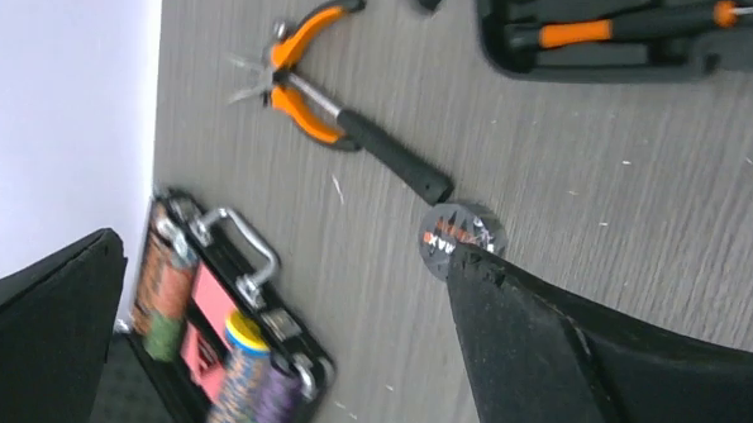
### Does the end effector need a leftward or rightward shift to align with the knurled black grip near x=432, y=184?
right

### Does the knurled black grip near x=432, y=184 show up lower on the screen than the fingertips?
no

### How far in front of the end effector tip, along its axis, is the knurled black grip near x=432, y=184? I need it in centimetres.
14.7

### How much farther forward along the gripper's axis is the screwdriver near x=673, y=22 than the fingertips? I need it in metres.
0.124

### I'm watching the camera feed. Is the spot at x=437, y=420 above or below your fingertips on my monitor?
below

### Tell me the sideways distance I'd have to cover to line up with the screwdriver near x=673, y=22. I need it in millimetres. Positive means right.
+169

